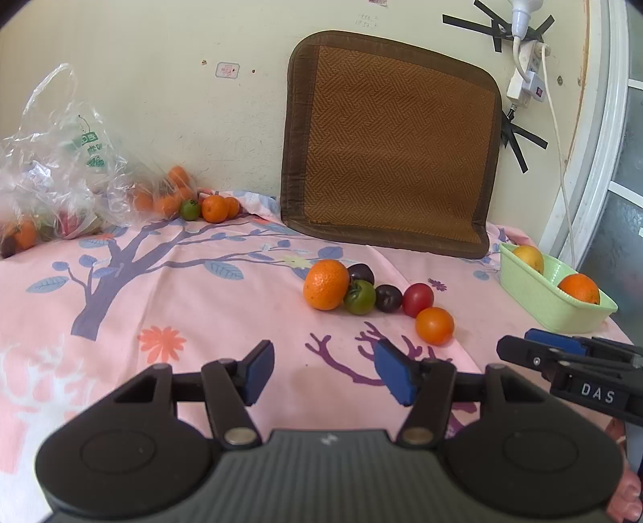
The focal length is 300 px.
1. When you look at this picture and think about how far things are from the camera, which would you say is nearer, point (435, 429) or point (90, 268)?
Point (435, 429).
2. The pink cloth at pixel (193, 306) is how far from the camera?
~21.0 centimeters.
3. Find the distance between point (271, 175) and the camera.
~44.7 centimeters.
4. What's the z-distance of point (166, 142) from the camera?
~38.0 centimeters.
